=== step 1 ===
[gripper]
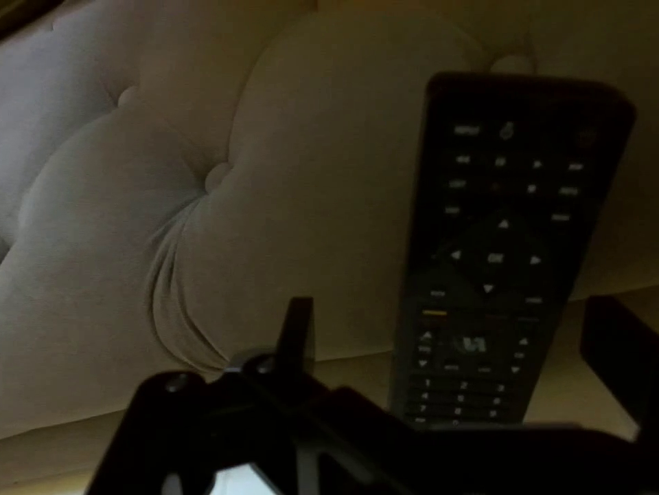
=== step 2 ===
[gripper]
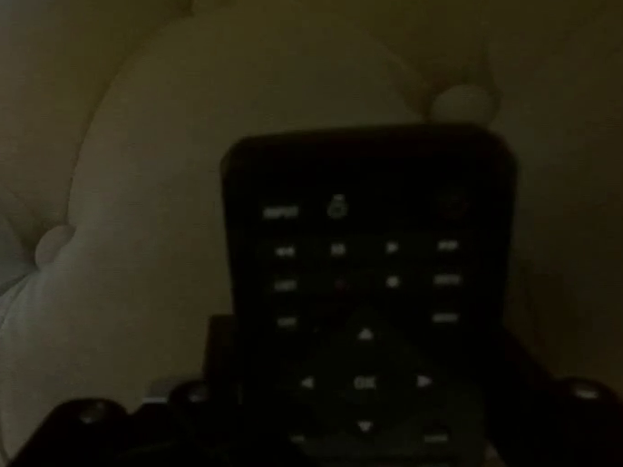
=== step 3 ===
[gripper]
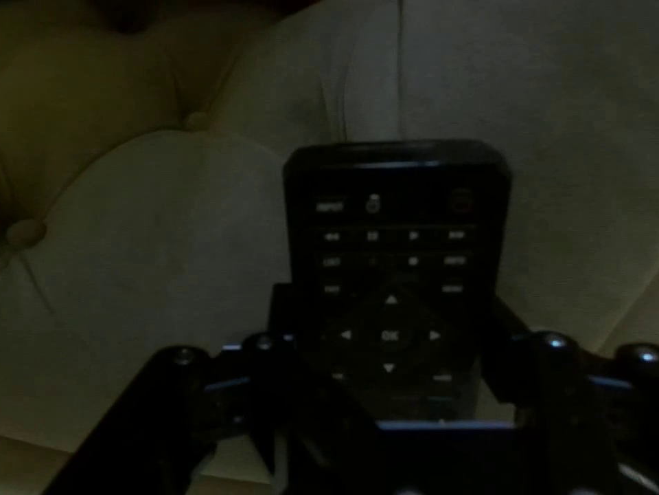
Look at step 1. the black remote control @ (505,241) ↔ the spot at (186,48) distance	26.4 centimeters
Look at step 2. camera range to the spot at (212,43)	26.3 centimeters
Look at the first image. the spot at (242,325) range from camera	22.8 centimeters
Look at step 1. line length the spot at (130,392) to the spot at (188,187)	11.0 centimeters
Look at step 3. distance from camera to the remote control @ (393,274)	14.3 centimeters
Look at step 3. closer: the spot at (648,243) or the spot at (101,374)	the spot at (648,243)
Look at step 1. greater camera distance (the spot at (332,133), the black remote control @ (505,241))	the spot at (332,133)
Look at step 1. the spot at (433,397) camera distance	19.9 centimeters
